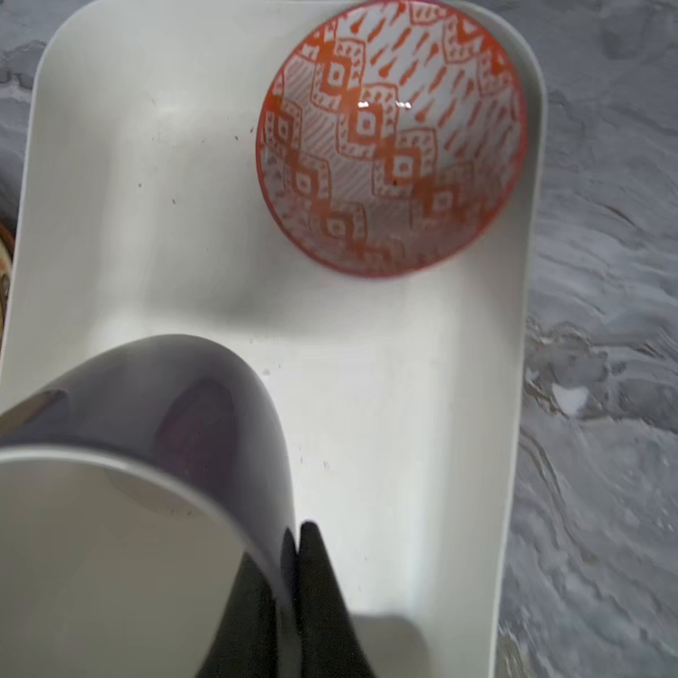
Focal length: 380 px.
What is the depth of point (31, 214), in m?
0.201
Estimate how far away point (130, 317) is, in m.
0.267
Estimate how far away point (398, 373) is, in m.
0.247
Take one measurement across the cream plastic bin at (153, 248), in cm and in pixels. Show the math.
True size ≈ 25.0 cm
Opposite edges: (10, 297), (522, 351)
Apparent size = √((522 − 10)² + (351 − 297)²) = 515 px
